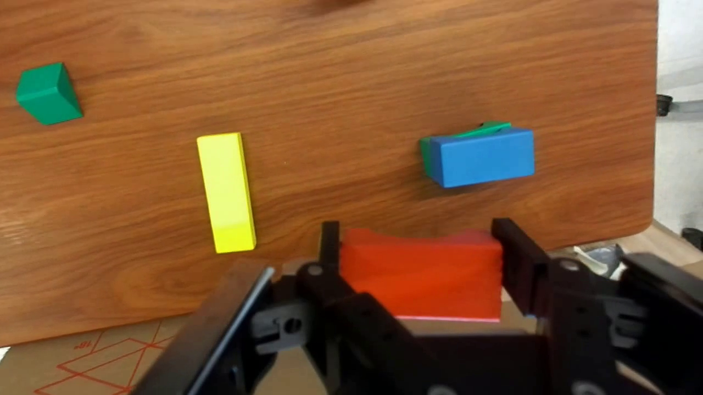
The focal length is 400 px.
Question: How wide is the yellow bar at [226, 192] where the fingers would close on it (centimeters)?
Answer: 3.2cm

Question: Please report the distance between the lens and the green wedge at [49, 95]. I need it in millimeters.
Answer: 276mm

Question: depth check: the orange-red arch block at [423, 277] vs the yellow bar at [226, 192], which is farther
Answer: The yellow bar

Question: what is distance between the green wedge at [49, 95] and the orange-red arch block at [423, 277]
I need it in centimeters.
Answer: 28.2cm

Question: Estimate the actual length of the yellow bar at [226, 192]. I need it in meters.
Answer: 0.092m

